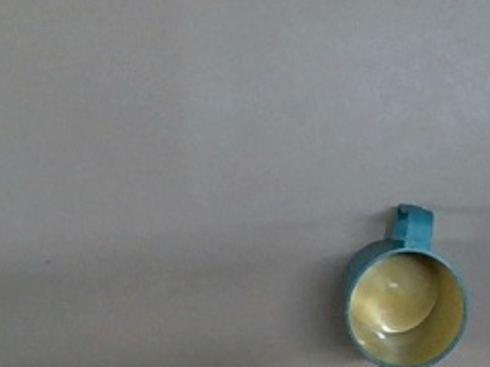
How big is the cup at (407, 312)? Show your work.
Real span ≈ 9.4 cm
Edge pixels: (377, 243), (429, 363)
Apparent span = sqrt((429 - 377)^2 + (363 - 243)^2) = 131 px
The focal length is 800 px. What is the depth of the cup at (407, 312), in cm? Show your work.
Distance = focal length * real span / apparent span = 800 * 9.4 / 131 = 57.4 cm
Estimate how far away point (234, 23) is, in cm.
59.1
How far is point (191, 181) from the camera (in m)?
0.602
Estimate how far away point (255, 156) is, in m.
0.602
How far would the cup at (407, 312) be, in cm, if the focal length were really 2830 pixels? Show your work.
Distance = focal length * real span / apparent span = 2830 * 9.4 / 131 = 203.1 cm
